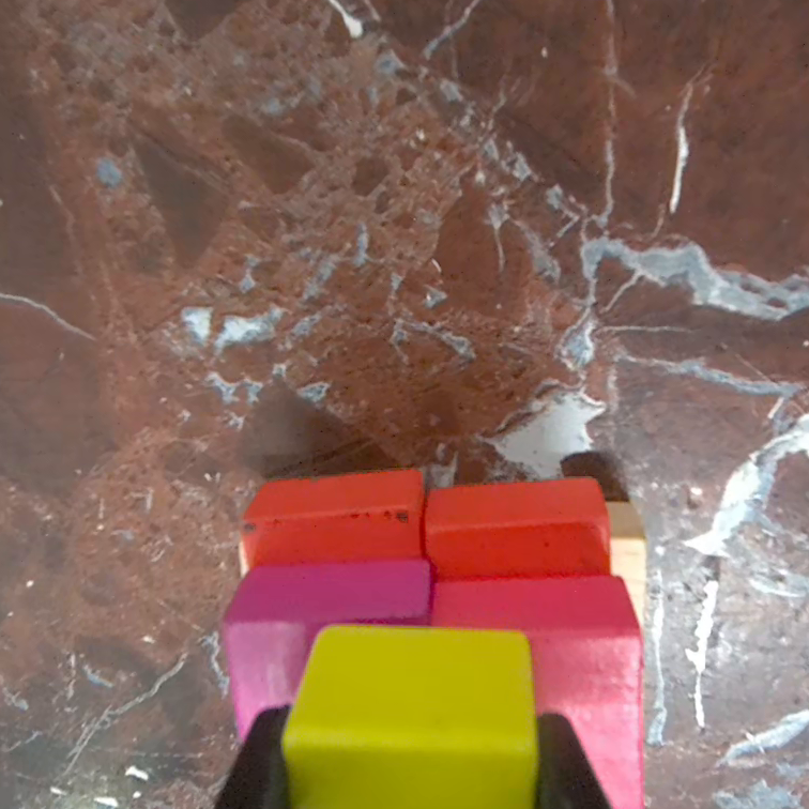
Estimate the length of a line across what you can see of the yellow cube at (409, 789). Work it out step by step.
Physical size ~ 2.8 cm
Opposite edges: (290, 787), (534, 793)
Size in pixels = sqrt((534 - 290)**2 + (793 - 787)**2) = 244 px
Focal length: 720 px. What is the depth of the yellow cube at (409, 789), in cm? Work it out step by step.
Depth = focal length * physical size / size in pixels = 720 * 2.8 / 244 = 8.3 cm
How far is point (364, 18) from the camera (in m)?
0.125
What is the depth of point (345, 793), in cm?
8.2
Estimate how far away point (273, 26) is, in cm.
12.6
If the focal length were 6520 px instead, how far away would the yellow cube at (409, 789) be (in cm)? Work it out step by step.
Depth = focal length * physical size / size in pixels = 6520 * 2.8 / 244 = 74.8 cm
